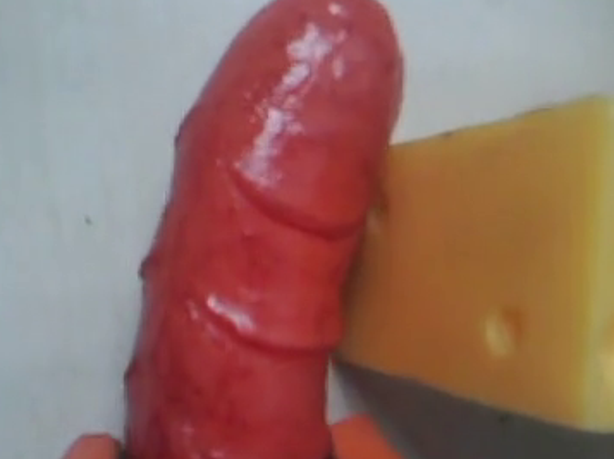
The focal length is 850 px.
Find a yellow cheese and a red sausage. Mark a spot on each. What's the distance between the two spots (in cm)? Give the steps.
Yellow cheese: at (549, 269), depth ≈ 9.1 cm
Red sausage: at (265, 232), depth ≈ 10.3 cm
Gap in the image plane ≈ 3.0 cm
Depth gap = 10.3 − 9.1 = 1.2 cm
Straight-line distance = √(gap in the image plane² + depth gap²) = √(3.0² + 1.2²) = 3.2 cm
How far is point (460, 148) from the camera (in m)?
0.104
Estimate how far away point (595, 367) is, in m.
0.087
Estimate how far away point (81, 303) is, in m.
0.132
